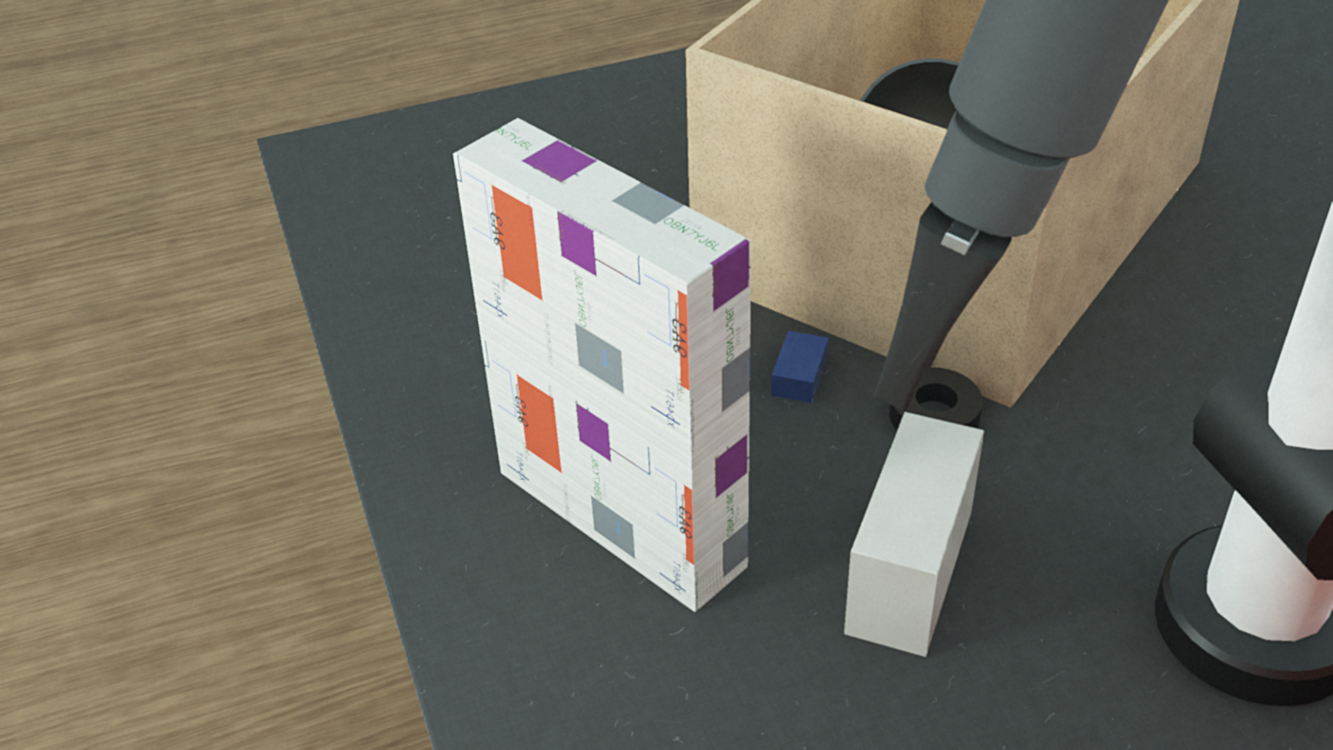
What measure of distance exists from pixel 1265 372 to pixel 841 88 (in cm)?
60.1

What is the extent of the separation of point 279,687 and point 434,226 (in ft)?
2.719

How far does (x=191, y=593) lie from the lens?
6.635 ft

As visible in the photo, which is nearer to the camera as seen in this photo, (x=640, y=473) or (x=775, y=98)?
(x=640, y=473)

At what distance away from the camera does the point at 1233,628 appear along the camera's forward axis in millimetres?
934

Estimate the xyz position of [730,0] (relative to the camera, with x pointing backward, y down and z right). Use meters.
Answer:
(-3.230, -0.821, 0.141)

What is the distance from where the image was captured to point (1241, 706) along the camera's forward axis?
932 mm

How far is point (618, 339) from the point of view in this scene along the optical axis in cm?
88.9

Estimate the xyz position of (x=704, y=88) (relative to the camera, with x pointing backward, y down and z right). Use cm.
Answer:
(-113.9, -22.2, 2.9)

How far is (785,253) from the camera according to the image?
1190 mm

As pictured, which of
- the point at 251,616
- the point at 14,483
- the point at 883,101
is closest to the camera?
the point at 883,101

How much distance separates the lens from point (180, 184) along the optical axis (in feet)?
9.067

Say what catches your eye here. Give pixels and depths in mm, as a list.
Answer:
- box (614, 354): 902 mm

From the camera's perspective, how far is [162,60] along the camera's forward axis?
3.110 meters

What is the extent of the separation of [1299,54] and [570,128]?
75.3 cm

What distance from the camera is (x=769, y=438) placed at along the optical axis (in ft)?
3.686

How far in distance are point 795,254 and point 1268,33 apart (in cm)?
69.6

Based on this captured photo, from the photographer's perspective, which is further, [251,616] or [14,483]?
[14,483]
